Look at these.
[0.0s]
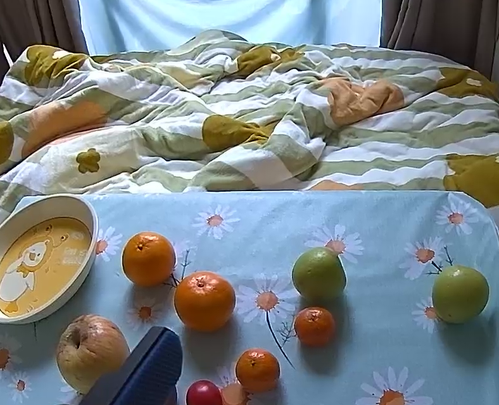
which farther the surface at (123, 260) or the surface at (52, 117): the surface at (52, 117)
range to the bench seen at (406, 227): 41.8 centimetres
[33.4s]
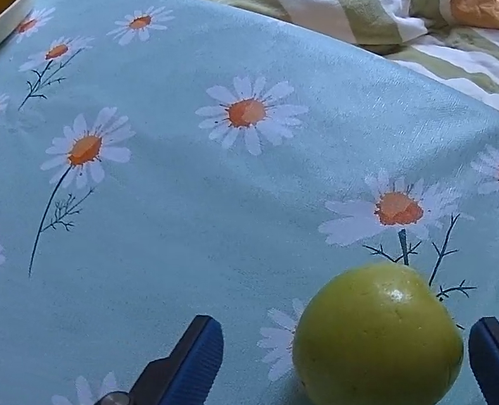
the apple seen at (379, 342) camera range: 9.8 centimetres
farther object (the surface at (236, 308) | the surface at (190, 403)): the surface at (236, 308)
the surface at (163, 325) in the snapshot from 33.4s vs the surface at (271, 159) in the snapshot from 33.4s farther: the surface at (271, 159) in the snapshot from 33.4s
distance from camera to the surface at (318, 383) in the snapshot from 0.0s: 30.5 centimetres
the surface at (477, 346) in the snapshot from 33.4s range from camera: 8.9 centimetres
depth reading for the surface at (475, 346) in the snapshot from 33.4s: 9.2 centimetres
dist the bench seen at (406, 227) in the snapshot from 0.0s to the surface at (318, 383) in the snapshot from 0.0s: 21.1 centimetres
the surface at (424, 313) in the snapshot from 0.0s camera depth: 33.5 centimetres
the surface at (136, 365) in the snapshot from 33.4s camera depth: 14.8 centimetres
